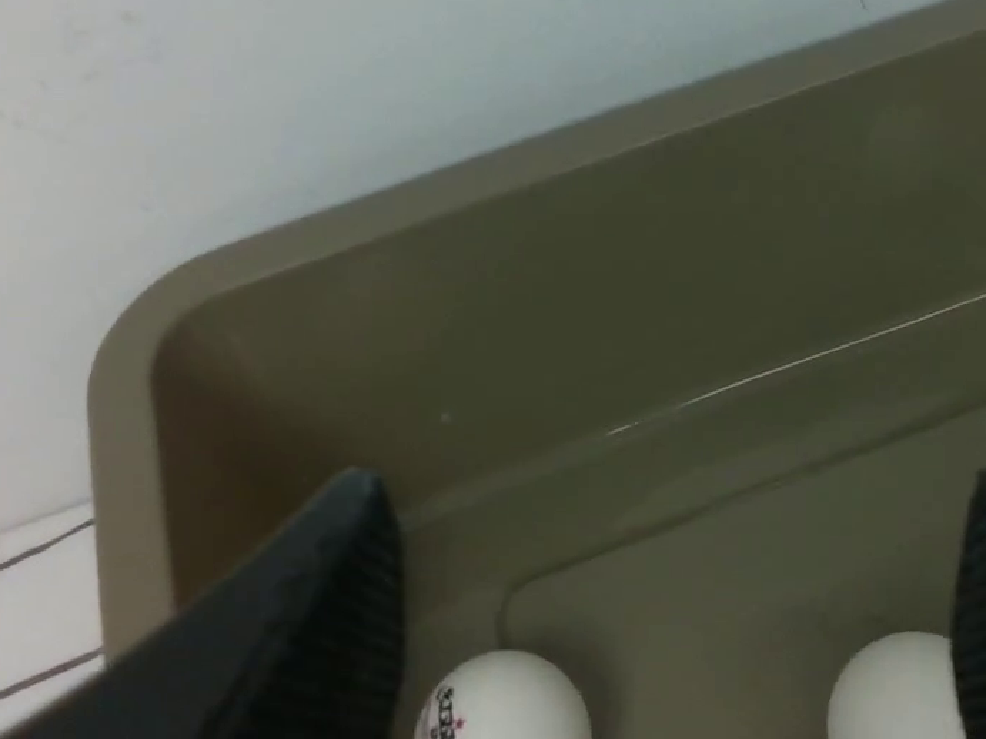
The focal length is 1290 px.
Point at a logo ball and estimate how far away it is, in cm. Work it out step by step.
Position in the image: (505, 699)
Edge pixels: (431, 694), (581, 694)
Apparent size = 581 - 431 = 150 px
Real size: about 3.4 cm
Distance from the camera = focal length * real size / apparent size = 1290 * 3.4 / 150 = 29.2 cm
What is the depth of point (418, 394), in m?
0.327
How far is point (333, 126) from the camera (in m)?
0.319
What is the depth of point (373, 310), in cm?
30.4
